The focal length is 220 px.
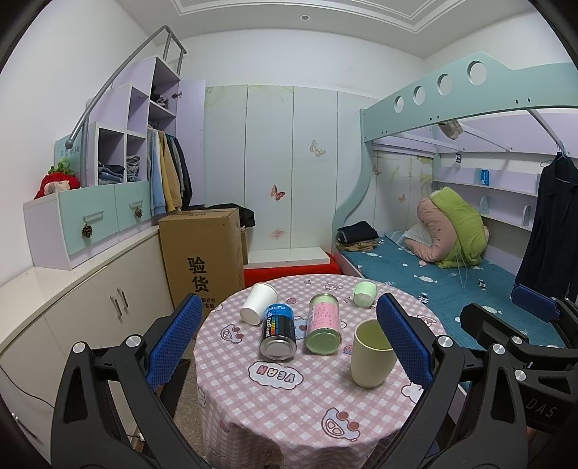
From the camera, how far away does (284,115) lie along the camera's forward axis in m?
1.708

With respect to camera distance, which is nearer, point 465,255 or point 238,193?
point 465,255

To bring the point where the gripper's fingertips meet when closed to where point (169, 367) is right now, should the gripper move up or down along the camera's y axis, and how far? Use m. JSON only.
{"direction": "down", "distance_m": 0.020}

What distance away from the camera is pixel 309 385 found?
0.994 feet

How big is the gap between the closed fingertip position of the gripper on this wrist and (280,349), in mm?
278

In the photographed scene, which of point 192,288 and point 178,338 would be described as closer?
point 178,338

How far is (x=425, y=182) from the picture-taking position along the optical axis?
1.979 m

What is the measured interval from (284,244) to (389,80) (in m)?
2.011

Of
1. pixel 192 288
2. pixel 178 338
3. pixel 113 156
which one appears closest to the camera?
pixel 178 338

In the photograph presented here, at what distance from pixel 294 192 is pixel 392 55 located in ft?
6.392

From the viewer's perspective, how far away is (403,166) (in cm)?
191.2

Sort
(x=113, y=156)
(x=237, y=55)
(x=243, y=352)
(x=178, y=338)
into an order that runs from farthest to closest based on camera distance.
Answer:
(x=237, y=55), (x=113, y=156), (x=243, y=352), (x=178, y=338)

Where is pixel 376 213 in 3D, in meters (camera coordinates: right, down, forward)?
(0.825, -0.173, 1.998)

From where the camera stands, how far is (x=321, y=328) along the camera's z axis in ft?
1.195

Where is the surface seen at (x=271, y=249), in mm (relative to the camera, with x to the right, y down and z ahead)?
(-158, 156, 1965)

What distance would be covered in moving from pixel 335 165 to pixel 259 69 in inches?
44.64

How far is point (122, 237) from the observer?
35.11 inches

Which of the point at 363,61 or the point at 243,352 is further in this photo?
the point at 363,61

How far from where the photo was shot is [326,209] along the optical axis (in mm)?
1948

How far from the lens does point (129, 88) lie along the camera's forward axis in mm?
784

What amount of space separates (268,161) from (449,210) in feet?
4.987

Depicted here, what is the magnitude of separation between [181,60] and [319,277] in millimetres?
2125

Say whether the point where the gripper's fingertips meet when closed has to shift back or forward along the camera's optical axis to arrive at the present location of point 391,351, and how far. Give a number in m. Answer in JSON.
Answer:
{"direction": "forward", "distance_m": 0.116}

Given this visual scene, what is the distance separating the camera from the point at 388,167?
6.238 feet

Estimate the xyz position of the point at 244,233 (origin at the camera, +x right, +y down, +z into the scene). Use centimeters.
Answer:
(-32.8, 1.5, 159.1)

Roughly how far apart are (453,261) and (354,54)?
6.888 ft

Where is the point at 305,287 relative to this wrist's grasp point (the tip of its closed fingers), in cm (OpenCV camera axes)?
(4.8, 13.2, 51.8)
